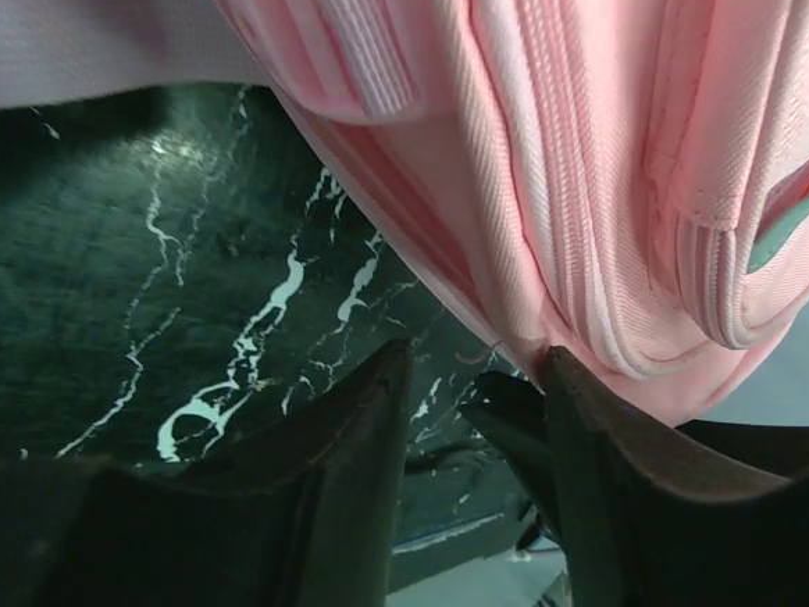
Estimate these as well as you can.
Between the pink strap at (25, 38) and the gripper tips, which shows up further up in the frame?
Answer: The pink strap at (25, 38)
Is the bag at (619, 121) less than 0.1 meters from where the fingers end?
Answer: Yes
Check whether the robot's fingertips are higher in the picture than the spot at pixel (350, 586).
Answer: Yes
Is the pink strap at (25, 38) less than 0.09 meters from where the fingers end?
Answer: No
